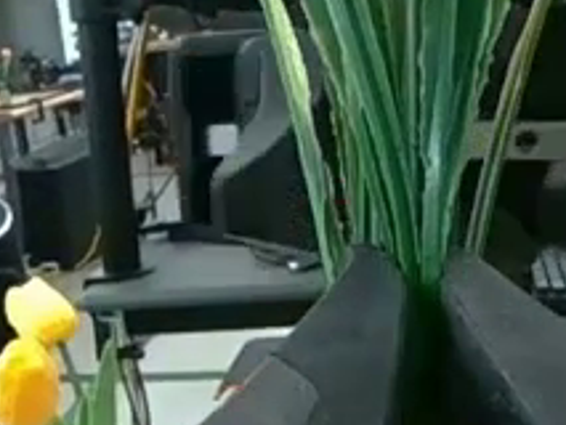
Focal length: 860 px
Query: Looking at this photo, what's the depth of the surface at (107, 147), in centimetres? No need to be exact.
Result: The surface at (107, 147) sits about 106 cm away.
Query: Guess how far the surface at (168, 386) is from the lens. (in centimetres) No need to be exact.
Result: Somewhere near 305 cm.
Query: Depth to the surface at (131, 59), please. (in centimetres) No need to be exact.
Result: 105 cm, roughly.
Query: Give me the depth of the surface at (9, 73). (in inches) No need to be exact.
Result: That's 178 in.
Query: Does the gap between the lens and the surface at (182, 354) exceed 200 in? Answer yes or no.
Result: no
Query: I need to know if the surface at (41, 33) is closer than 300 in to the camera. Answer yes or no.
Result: yes
